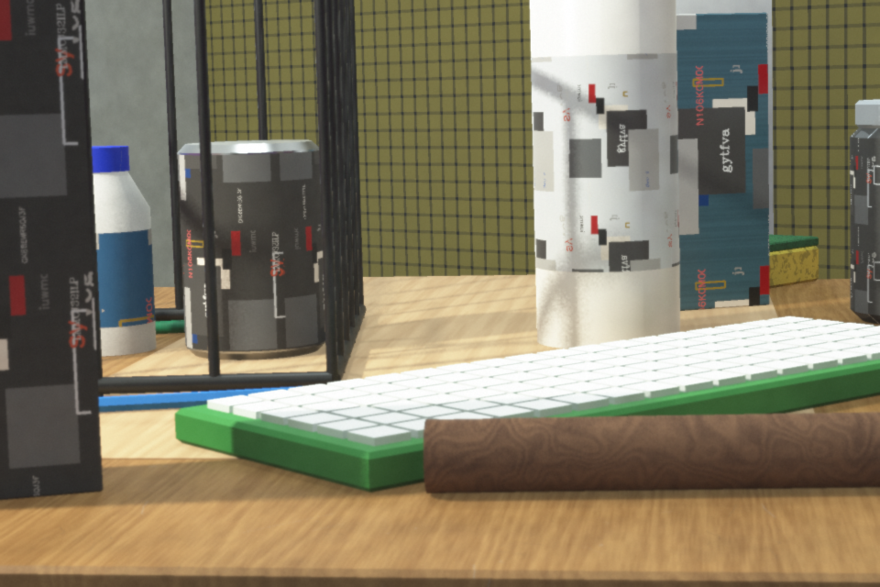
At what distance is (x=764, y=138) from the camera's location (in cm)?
112.1

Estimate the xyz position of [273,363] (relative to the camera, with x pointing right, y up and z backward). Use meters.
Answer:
(-0.084, -0.035, -0.949)

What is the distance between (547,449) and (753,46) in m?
0.549

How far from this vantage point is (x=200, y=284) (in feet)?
3.163

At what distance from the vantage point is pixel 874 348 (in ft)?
2.713

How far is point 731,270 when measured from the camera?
1.123 metres

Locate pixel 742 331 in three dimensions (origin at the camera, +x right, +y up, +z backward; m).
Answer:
(0.145, -0.018, -0.901)

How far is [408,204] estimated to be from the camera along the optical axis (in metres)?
4.072

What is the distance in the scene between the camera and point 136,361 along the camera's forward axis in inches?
38.26

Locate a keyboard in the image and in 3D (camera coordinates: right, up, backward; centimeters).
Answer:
(570, 382), at (5.3, -3.6, -75.8)

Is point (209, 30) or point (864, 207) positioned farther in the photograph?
point (209, 30)

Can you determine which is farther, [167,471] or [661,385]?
[661,385]

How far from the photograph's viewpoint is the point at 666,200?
3.180 ft

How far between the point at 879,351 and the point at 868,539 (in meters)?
0.269

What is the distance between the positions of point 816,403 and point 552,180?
23.7 centimetres

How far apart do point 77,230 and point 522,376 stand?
21.3 centimetres

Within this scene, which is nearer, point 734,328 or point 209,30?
point 734,328

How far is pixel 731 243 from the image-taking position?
1.121 m
